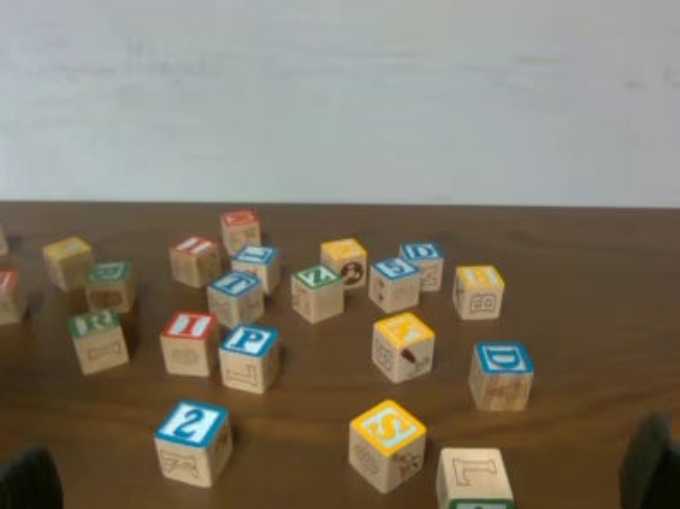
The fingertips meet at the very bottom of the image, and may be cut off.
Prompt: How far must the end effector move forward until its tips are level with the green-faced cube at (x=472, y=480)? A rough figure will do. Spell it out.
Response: Thirteen centimetres.

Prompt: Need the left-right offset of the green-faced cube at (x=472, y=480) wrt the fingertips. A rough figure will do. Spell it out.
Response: Right: six centimetres.

